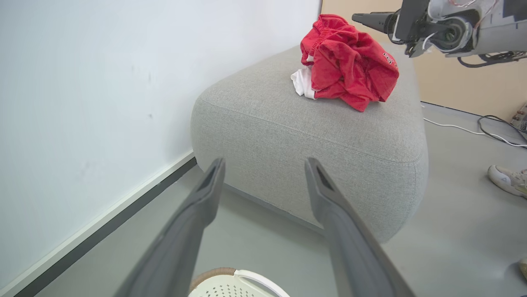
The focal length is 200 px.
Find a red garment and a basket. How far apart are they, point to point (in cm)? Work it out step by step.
Red garment: pixel (354, 70), depth ≈ 37.7 cm
Basket: pixel (224, 281), depth ≈ 35.9 cm
Gap in the image plane ≈ 46.7 cm
Depth gap = 37.7 - 35.9 = 1.8 cm
Distance = sqrt(gap in the image plane^2 + depth gap^2) = sqrt(46.7^2 + 1.8^2) = 46.7 cm
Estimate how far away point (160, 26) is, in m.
0.467
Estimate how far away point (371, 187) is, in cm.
35.8
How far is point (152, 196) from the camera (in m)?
0.607
